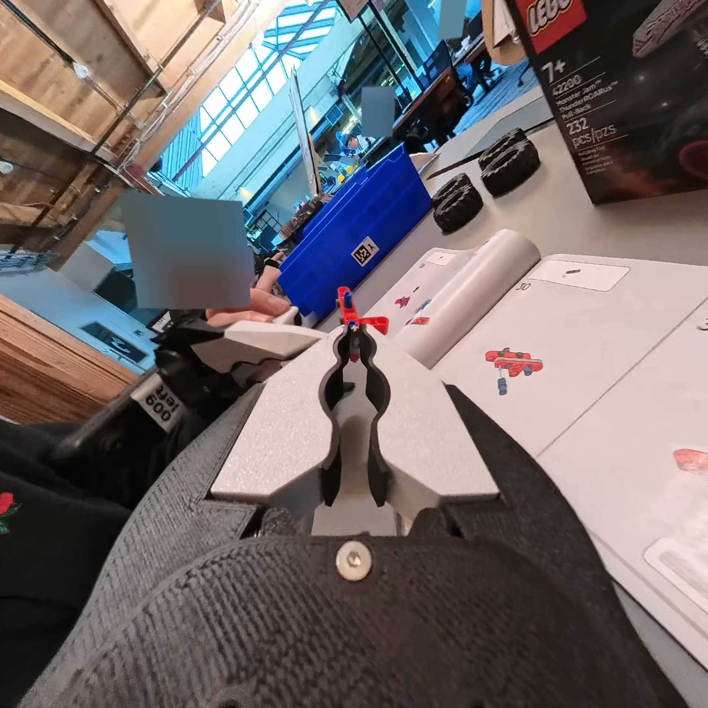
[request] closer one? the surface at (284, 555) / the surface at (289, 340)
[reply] The surface at (284, 555) is nearer.
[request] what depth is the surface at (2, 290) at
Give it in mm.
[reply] Roughly 3397 millimeters.
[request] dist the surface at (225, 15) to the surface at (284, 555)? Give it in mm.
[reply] About 6202 millimeters, straight-line.
